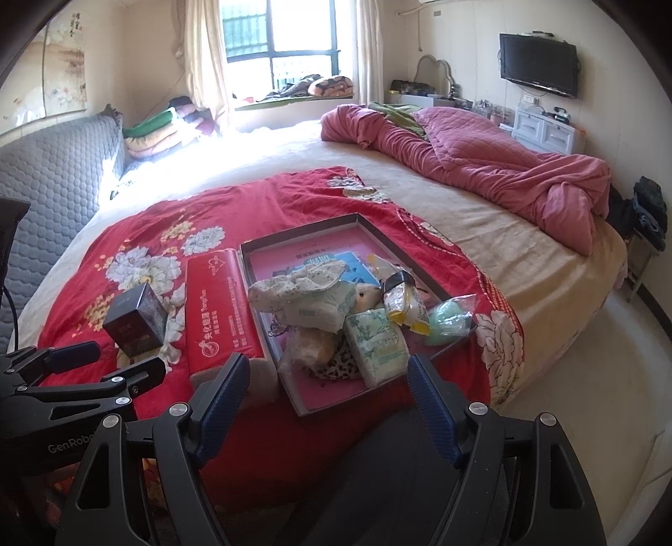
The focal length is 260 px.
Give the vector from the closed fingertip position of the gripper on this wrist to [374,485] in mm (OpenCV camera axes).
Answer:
(31, 113, 23)

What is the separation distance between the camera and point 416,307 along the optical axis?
0.256 meters

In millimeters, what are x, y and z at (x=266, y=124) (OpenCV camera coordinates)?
(-733, -1855, 2476)

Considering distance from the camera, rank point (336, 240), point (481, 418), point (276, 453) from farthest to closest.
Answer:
1. point (336, 240)
2. point (276, 453)
3. point (481, 418)

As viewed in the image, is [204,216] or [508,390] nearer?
[508,390]

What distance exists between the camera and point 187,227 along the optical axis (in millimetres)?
559

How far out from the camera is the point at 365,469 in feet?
0.558

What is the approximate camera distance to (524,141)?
132.8 centimetres

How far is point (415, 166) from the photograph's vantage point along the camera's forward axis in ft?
2.513

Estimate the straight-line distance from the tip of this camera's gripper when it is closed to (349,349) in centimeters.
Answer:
14.2

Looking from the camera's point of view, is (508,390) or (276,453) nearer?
(276,453)

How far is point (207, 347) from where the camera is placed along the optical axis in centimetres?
20.4

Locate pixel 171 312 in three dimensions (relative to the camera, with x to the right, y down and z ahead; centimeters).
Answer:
(-25.3, 4.0, 35.6)

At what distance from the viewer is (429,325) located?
0.272 m

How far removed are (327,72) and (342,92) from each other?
0.815 m

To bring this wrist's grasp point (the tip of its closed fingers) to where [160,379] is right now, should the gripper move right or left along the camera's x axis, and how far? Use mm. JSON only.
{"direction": "left", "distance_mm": 111}

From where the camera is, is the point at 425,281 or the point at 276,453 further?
the point at 425,281

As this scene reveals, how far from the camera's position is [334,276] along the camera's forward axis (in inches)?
9.98

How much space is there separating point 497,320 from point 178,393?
0.422 m

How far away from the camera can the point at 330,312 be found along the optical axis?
0.764 ft

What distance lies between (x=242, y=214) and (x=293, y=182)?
201 mm

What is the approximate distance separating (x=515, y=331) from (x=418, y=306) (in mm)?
179

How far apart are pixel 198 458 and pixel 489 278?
1.398ft

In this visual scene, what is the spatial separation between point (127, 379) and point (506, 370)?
0.403m

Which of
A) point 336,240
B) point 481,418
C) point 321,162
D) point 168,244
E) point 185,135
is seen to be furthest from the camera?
point 185,135

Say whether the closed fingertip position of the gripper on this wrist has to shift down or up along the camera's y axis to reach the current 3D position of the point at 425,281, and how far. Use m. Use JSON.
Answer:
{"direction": "up", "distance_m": 0.045}

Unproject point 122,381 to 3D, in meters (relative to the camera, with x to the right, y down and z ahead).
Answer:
(-0.107, 0.048, 0.094)
